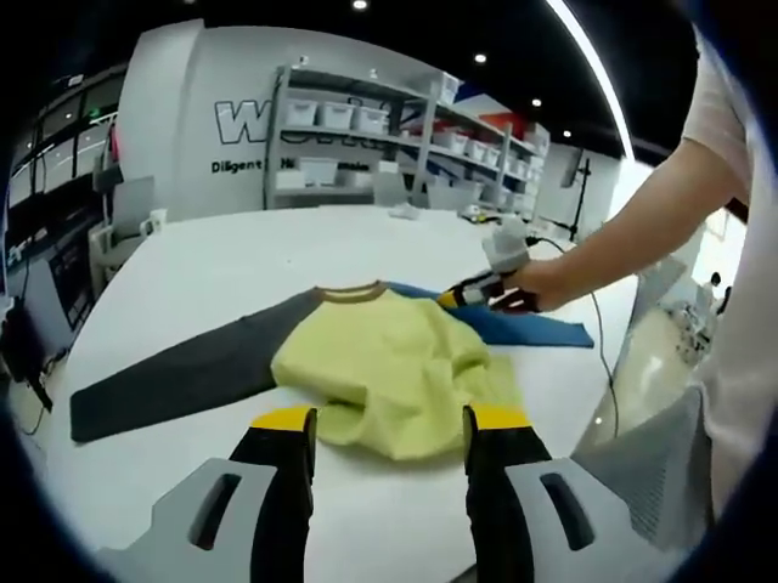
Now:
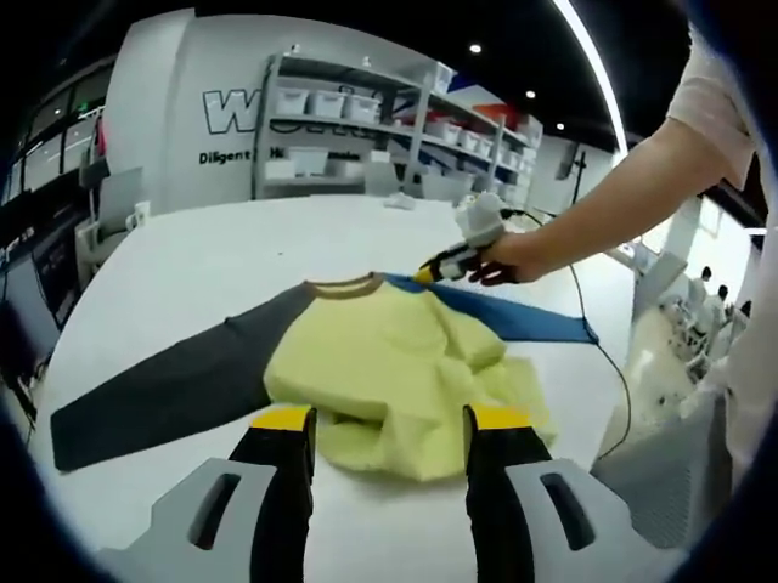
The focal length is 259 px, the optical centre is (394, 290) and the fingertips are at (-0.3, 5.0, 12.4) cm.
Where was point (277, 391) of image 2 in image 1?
[283, 377]
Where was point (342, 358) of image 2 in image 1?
[342, 353]
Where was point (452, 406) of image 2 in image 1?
[433, 397]
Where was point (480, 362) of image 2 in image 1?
[464, 362]
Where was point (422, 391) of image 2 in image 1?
[410, 384]
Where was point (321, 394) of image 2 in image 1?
[320, 380]
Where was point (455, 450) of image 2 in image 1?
[437, 436]
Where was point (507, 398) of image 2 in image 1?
[484, 394]
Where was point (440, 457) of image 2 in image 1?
[419, 439]
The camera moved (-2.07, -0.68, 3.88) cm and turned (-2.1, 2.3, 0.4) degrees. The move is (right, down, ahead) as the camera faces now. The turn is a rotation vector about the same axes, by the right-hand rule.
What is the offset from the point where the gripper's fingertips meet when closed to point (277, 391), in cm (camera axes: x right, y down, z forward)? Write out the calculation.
Match in image 1: (283, 377)
Lens distortion: too large to triangulate
Depth ≈ 20.6 cm
Right of the camera ≈ -10.6 cm
Down from the camera ≈ 9.2 cm
From the fingertips = (right, down, depth) - fingertips = (-10.6, 9.2, 20.6) - (-0.3, 5.0, 12.4) = (-10.3, 4.2, 8.2) cm
Is that point where the fingertips would close? no
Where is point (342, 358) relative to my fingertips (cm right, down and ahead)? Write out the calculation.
Match in image 1: (342, 353)
Lens distortion: small
Corrected for the turn = (342, 353) rotated by (2.1, -2.3, -0.4) degrees = (332, 344)
Shift in y = 344 - 358 = -14 px
Pixels from centre = 344 - 290 = 54 px
Depth = (focal length * move down - pixels from centre * move ahead) / shift = (259 * (-0.68) - 54 * 3.88) / (-14) = (-176.12 - 209.52) / (-14) = -385.64 / (-14) = 27.5 cm
Right of the camera ≈ -5.7 cm
Down from the camera ≈ 7.6 cm
From the fingertips = (right, down, depth) - fingertips = (-5.7, 7.6, 27.5) - (-0.3, 5.0, 12.4) = (-5.4, 2.6, 15.1) cm
Is that point where the fingertips would close? no
